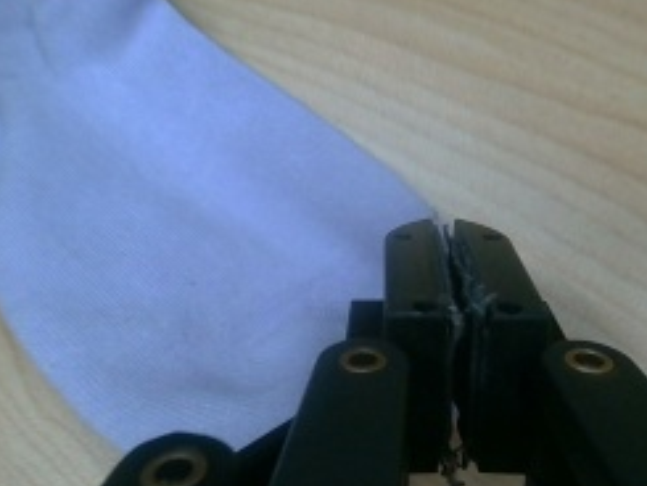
Please tell me the depth of the sock seen at (157, 231) as seen from the camera. In inches, please. Use a full sentence.
The sock seen at (157, 231) lies at roughly 5.6 in from the camera.
quick q: the spot at (191, 291) under 10 in from the cam? Yes or no?
Yes.
camera to the spot at (25, 122) distance pls
In inches, please. Use a full sentence.
The camera sees the spot at (25, 122) at a depth of 6.6 in.
Give the depth of the spot at (450, 159) relative to the camera. In inches, please. Use a full sentence.
The distance between the lens and the spot at (450, 159) is 5.7 in.
the depth at the spot at (357, 25)? In inches, please. Use a full sentence.
The distance from the camera to the spot at (357, 25) comes out to 6.6 in.
